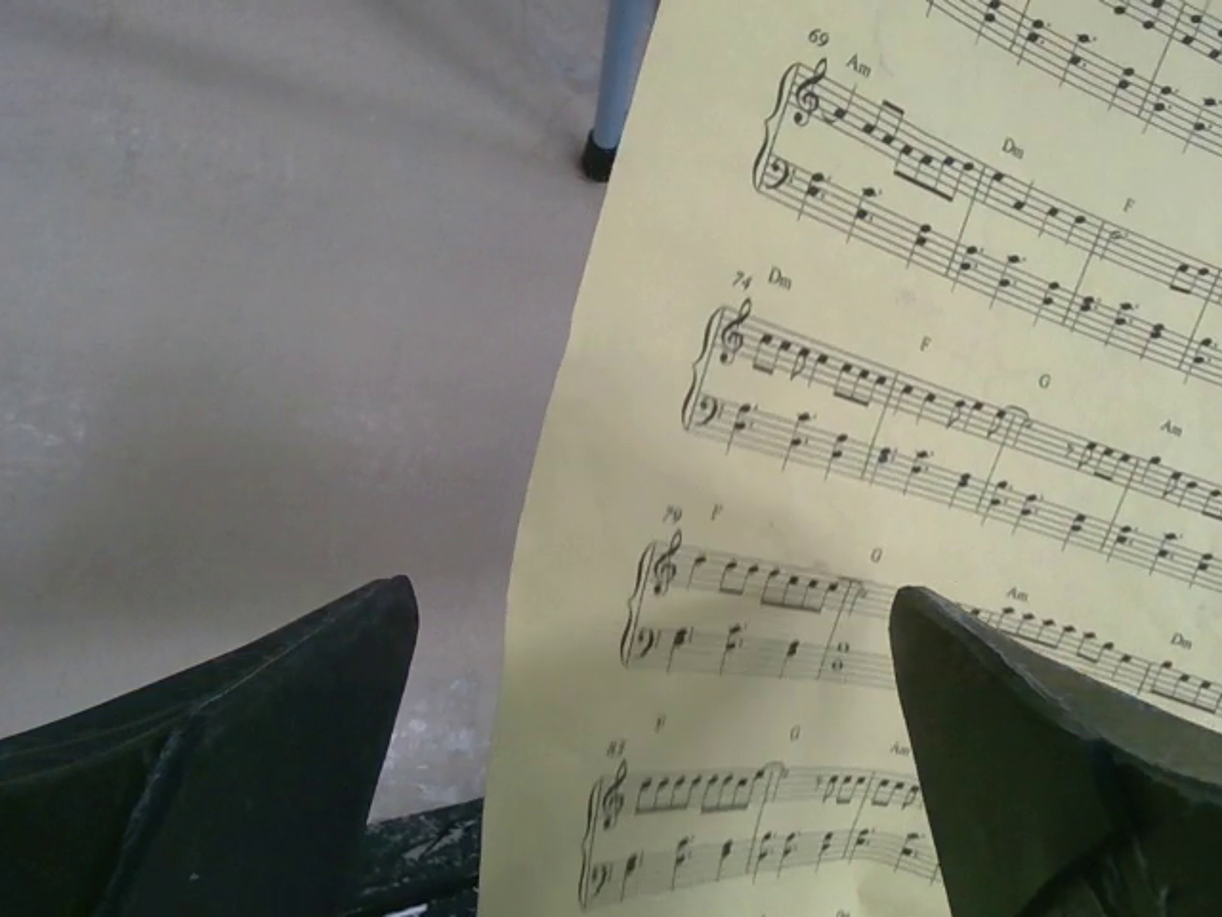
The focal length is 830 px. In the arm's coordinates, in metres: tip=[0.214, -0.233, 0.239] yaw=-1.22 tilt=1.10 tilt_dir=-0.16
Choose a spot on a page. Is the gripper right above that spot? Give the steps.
Page: pixel (1028, 333)
Going straight down, the gripper lands at: (627, 594)
Offset right in the image ≈ 0.065 m
Offset up in the image ≈ 0.052 m
Image right, in the arm's axes = (cos(yaw), sin(yaw)) = (cos(-1.22), sin(-1.22)) = (0.344, -0.939)
Image up, in the arm's axes = (-sin(yaw), cos(yaw)) = (0.939, 0.344)
Move = offset right * image right + offset up * image up = 0.065 * (0.344, -0.939) + 0.052 * (0.939, 0.344) = (0.071, -0.043) m
Target = tip + move = (0.214, -0.233) + (0.071, -0.043) = (0.285, -0.276) m
Length of the move = sqrt(0.071^2 + (-0.043)^2) = 0.083 m
Lined up (within 0.02 m)? 0.083 >= 0.02, so no
